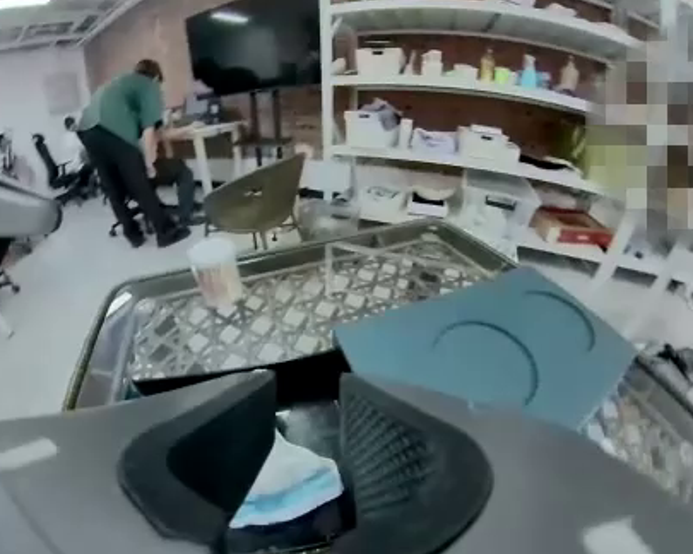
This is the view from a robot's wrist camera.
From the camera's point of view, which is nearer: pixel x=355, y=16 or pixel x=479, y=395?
pixel x=479, y=395
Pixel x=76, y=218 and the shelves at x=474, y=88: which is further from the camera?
pixel x=76, y=218
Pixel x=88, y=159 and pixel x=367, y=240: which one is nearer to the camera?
pixel x=367, y=240
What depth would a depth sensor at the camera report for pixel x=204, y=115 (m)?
~1.823 meters
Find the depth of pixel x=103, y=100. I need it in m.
~0.836 meters
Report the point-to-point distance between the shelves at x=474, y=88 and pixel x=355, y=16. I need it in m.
~0.817 meters
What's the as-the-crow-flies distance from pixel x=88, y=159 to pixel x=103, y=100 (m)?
~2.684 meters
